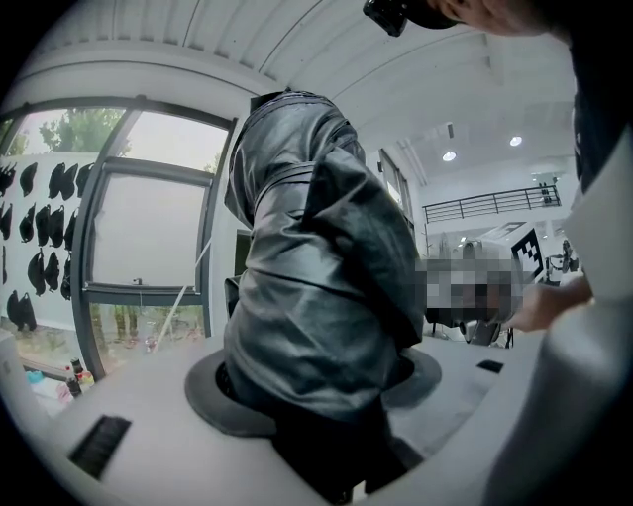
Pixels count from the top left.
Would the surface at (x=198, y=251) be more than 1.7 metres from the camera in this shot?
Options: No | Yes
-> No
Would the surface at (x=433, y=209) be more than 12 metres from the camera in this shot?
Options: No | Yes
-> No
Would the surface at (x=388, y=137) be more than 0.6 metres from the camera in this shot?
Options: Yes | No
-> Yes
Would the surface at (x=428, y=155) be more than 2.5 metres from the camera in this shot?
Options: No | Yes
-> Yes
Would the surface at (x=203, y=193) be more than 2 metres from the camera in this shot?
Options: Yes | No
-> No
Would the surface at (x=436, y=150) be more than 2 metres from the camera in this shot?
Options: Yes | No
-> Yes
